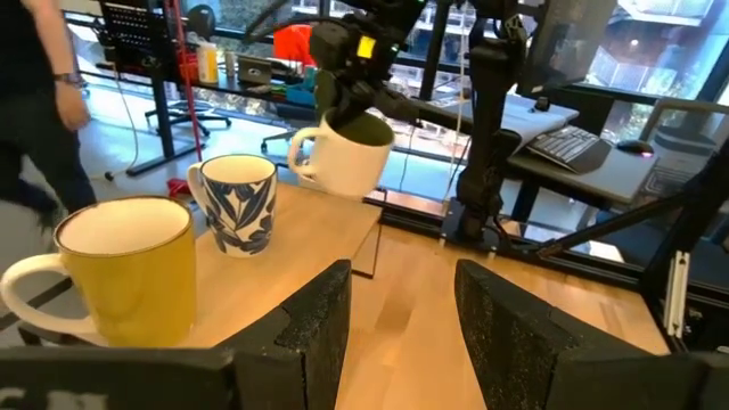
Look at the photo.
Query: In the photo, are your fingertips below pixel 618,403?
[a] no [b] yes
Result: a
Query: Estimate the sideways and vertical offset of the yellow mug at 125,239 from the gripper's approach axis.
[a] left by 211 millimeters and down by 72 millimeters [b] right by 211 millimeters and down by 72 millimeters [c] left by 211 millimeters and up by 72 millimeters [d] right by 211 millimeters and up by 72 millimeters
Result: a
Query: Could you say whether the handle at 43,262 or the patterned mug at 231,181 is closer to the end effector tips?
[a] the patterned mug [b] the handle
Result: b
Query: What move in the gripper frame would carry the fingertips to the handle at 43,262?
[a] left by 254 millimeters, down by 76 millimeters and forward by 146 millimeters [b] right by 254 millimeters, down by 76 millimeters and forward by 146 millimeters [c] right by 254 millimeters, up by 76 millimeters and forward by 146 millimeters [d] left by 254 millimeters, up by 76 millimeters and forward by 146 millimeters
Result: a
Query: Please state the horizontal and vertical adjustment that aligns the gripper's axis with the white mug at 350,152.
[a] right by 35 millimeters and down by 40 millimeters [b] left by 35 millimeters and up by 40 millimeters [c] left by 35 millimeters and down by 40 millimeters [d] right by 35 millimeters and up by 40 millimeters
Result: c
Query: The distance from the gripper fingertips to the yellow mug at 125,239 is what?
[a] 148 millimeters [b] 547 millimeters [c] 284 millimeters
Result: c
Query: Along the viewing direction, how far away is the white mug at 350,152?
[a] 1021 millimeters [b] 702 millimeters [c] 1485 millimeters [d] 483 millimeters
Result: d
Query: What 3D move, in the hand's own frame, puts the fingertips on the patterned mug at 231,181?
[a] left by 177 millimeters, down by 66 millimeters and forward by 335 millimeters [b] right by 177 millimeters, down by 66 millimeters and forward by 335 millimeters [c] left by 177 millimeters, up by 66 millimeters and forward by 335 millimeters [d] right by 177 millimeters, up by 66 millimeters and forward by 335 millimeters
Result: a
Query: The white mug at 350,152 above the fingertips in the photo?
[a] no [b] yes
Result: b
